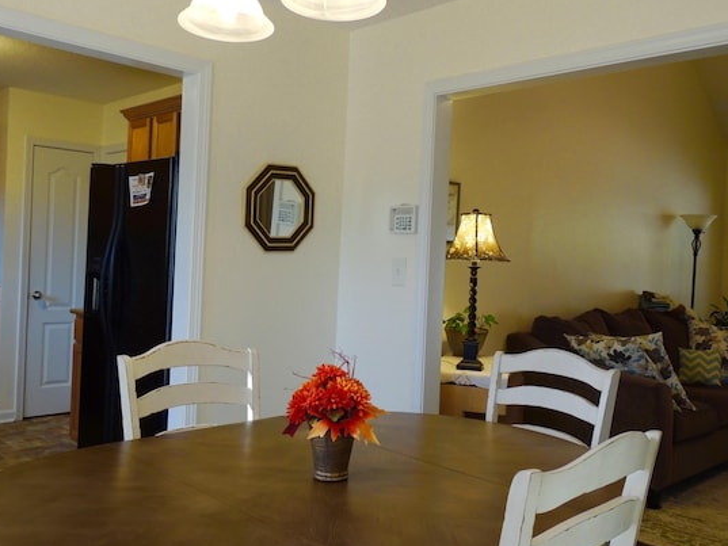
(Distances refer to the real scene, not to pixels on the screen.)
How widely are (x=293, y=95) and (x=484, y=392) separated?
1.78m

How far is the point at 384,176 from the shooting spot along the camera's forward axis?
3.51 meters

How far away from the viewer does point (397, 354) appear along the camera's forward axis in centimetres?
343

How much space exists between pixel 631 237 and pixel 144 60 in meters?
4.38

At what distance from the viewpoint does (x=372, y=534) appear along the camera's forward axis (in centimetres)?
125

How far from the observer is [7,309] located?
497 centimetres

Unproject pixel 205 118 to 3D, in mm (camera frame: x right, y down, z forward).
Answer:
(-714, -696, 3105)

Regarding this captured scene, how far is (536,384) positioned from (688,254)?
3.36 m

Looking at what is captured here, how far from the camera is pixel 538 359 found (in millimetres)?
2161

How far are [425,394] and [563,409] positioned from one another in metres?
1.28

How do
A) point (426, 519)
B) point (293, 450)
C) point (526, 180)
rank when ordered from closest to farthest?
point (426, 519), point (293, 450), point (526, 180)

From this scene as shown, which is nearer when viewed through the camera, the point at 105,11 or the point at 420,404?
the point at 105,11

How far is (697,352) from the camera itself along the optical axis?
4.68m

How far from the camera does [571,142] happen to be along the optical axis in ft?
16.8

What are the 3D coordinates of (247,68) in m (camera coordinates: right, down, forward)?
(-0.55, -0.97, 3.28)

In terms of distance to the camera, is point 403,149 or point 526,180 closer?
point 403,149

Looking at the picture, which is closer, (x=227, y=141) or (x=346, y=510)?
(x=346, y=510)

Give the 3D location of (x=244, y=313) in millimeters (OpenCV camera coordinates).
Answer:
(-574, 195, 3337)

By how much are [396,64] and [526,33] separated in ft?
2.48

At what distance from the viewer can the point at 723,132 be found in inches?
277

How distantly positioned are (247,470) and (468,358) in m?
2.33

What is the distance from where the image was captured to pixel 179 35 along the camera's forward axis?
3.01m

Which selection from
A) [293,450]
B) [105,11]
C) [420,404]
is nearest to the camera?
[293,450]
